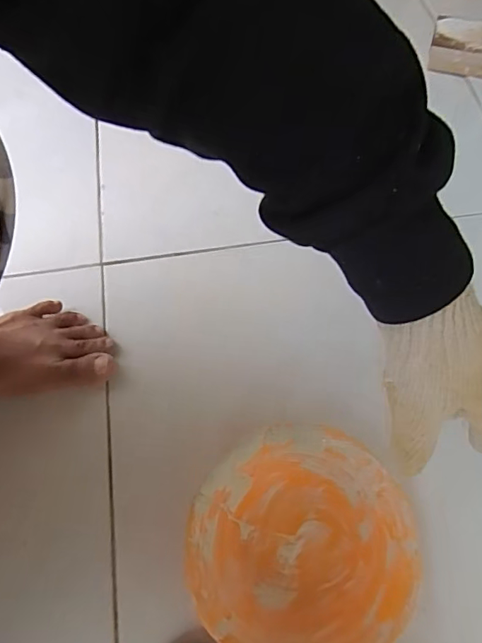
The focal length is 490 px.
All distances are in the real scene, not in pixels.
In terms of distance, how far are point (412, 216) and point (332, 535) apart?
11.64 inches

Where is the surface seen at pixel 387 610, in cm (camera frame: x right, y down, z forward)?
(10.4, 20.3, 35.8)

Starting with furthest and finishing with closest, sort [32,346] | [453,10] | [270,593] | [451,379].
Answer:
[453,10], [32,346], [270,593], [451,379]

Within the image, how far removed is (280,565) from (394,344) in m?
0.242

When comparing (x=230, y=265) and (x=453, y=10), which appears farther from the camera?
(x=453, y=10)

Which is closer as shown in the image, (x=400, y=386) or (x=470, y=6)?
(x=400, y=386)

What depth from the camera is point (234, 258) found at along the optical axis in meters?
0.561

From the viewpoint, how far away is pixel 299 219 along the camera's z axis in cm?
22.8

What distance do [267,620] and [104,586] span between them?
31.8cm

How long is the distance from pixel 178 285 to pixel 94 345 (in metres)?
0.150

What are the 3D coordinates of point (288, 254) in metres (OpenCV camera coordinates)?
(0.052, -0.074, 0.533)

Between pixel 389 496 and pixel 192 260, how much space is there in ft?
1.086

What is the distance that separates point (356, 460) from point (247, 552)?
0.117 m

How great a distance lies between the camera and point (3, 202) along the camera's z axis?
24.2 centimetres

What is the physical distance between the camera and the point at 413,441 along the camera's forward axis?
11.32 inches

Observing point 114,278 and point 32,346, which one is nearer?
point 32,346

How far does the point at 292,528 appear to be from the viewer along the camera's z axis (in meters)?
0.415

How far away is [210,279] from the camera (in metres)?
0.579

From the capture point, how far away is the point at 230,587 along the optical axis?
37.5cm

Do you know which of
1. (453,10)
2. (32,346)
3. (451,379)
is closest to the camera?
(451,379)

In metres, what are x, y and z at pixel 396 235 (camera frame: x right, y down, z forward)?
(0.071, -0.039, 0.221)

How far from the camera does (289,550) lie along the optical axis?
0.410m

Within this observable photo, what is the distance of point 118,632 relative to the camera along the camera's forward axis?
39.8cm
